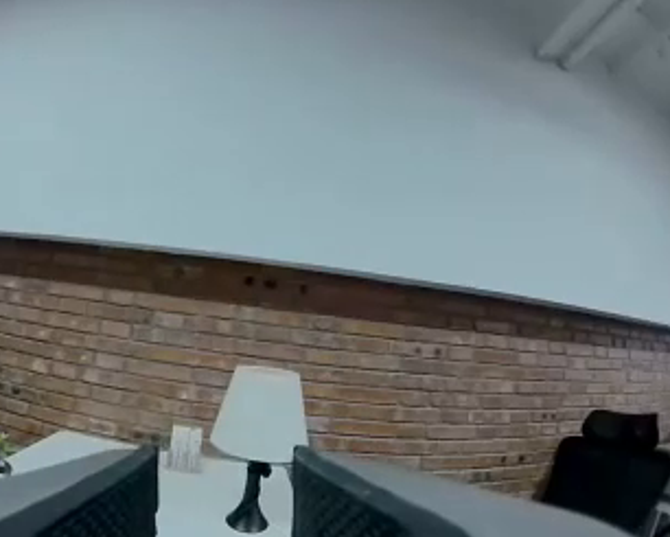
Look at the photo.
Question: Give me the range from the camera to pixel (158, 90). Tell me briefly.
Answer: Around 0.993 metres.

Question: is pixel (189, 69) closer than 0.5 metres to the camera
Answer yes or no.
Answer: No

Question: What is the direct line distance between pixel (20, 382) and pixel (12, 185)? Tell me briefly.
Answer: It's about 0.743 metres.

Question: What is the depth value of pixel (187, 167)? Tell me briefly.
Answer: About 0.980 metres from the camera.

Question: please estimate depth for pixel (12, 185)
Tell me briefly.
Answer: Around 0.784 metres.

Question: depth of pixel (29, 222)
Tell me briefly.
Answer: I'd say 0.792 metres.

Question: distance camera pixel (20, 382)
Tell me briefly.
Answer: It's 0.790 metres away.

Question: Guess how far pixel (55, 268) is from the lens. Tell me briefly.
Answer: Roughly 0.910 metres from the viewpoint.

